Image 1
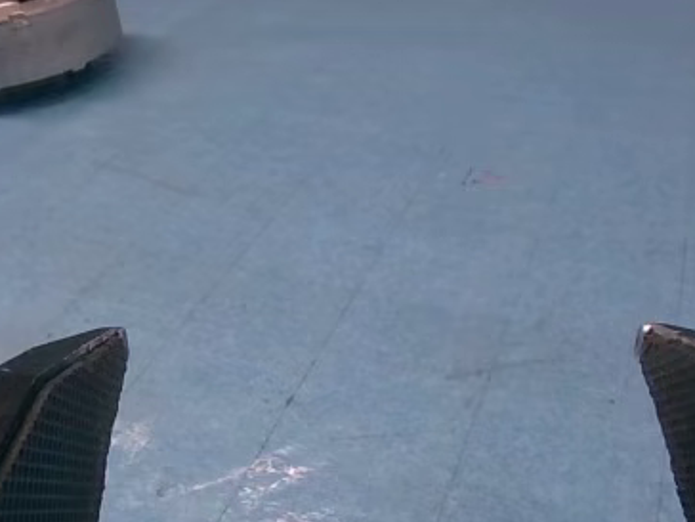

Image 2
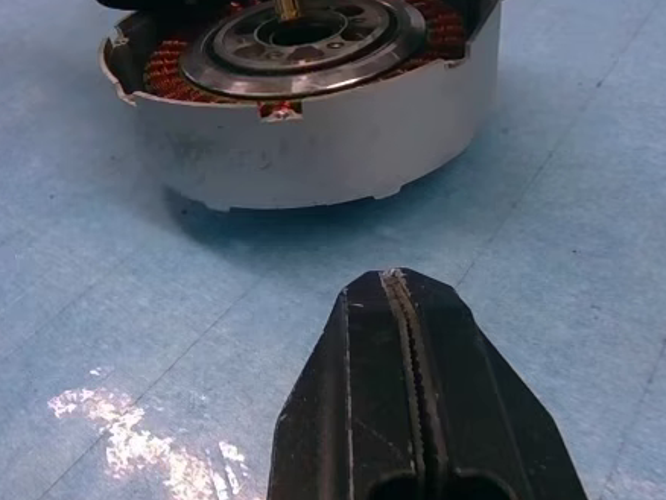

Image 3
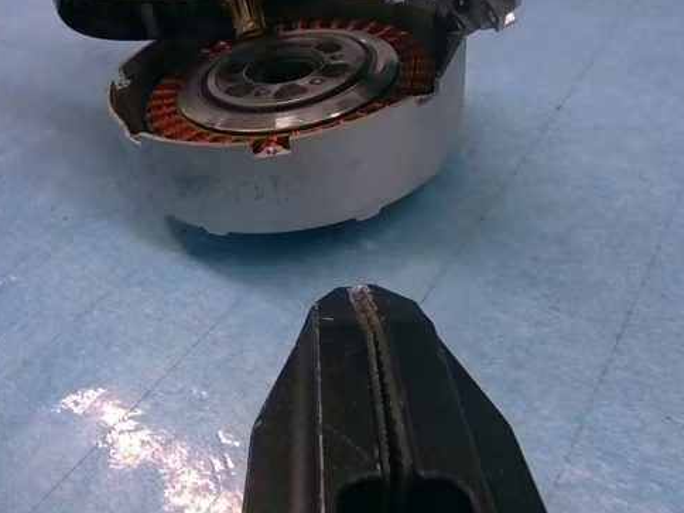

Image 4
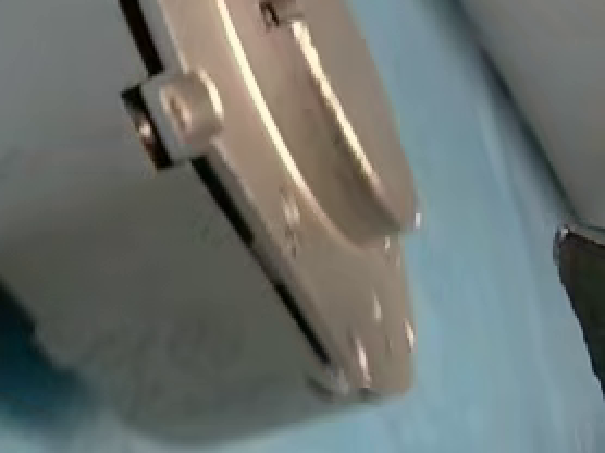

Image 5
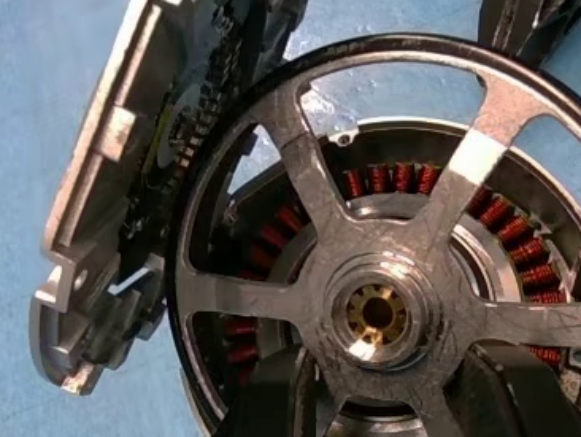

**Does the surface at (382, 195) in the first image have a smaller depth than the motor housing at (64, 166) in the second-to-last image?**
no

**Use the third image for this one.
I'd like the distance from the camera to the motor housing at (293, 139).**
11.6 centimeters

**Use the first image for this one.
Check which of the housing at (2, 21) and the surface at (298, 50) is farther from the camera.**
the surface at (298, 50)

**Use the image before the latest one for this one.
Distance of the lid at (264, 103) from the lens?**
9.2 centimeters

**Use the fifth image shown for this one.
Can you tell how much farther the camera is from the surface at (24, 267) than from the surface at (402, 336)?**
10.5 centimeters

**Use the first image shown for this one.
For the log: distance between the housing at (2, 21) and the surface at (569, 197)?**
21.9 centimeters

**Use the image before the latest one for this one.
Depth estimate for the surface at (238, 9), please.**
9.3 centimeters

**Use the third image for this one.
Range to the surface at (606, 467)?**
9.7 centimeters

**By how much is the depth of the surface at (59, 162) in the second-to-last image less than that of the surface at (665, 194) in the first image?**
14.0 centimeters

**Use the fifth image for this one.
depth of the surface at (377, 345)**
9.0 centimeters

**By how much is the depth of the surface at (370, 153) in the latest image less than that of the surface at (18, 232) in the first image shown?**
10.4 centimeters

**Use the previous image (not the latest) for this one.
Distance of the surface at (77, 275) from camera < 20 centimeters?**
yes

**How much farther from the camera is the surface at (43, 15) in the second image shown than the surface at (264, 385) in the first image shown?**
9.0 centimeters

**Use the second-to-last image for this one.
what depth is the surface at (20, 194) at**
8.5 centimeters

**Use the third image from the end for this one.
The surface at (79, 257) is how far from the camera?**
14.9 centimeters

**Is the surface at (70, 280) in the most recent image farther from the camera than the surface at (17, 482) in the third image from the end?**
no

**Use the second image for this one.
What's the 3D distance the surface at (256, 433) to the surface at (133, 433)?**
2.3 centimeters

